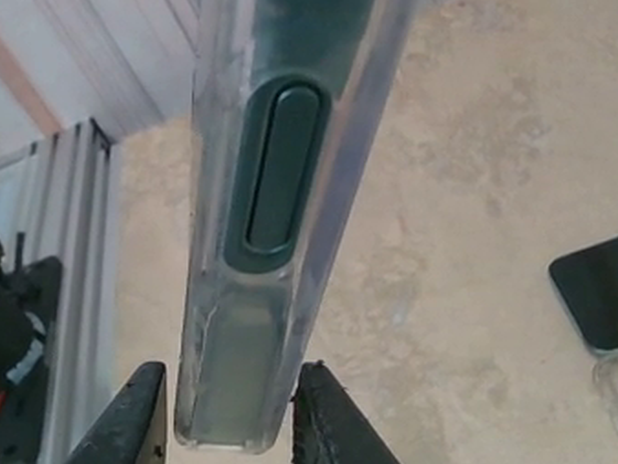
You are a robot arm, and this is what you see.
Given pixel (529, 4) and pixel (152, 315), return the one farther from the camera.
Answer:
Pixel (529, 4)
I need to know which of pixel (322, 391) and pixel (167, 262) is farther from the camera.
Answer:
Pixel (167, 262)
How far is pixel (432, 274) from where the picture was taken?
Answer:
49.1 centimetres
